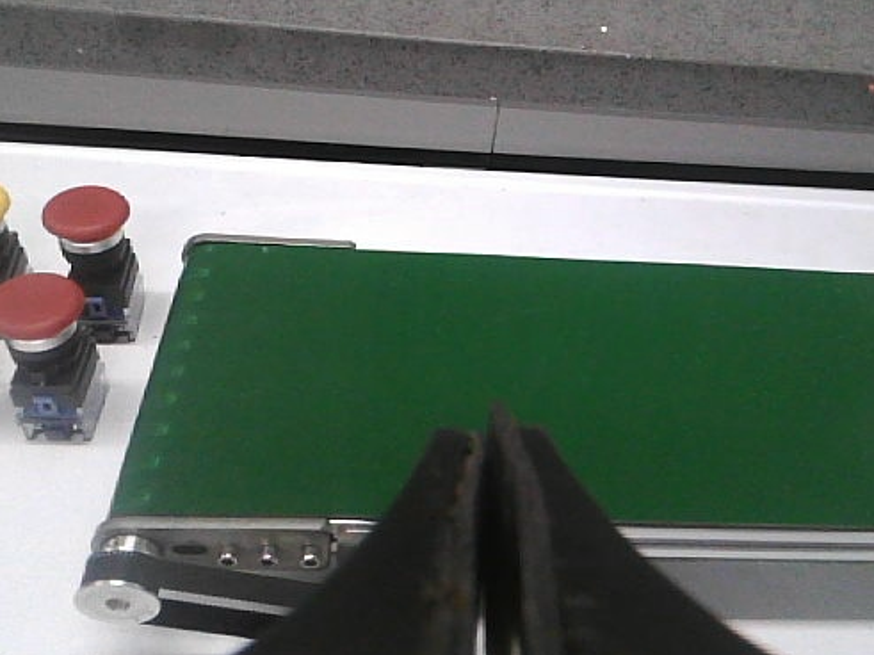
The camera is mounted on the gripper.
Operator: Tool tip moves 5 in along its heading. Still short of the red button @ (84,216) afterwards?
A: Yes
B: No
Robot: A
Operator: What's the left-right separation from the fingertips to the red button @ (84,216)?
A: right: 7.2 in
B: left: 7.2 in
Robot: B
